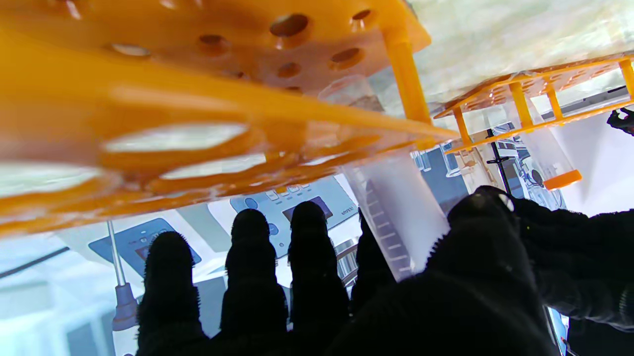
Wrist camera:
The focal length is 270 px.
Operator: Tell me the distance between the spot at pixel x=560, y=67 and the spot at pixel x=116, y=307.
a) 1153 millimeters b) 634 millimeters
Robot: b
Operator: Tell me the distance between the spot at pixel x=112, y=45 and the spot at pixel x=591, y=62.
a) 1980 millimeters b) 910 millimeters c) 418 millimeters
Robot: c
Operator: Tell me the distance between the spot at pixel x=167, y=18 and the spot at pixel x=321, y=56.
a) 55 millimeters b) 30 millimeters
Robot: a
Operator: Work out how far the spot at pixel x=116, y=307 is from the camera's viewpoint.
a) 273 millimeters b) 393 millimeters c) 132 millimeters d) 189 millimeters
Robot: b
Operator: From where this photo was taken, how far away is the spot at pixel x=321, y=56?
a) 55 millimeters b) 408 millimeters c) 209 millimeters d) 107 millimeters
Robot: d
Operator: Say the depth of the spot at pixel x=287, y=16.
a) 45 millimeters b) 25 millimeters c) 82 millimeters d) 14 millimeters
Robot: c
